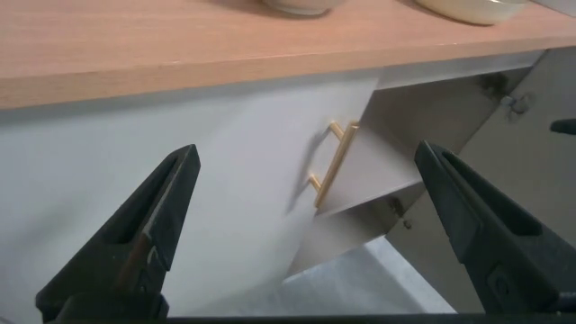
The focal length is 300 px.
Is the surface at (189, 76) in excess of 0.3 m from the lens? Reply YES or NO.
NO.
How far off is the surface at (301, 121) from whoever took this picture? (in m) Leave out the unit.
0.275
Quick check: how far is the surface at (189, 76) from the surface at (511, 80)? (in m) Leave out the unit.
0.525
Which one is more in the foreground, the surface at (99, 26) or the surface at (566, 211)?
surface at (99, 26)
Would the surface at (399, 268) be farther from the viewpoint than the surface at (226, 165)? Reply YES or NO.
YES.
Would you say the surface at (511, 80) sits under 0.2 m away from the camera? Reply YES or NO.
NO.
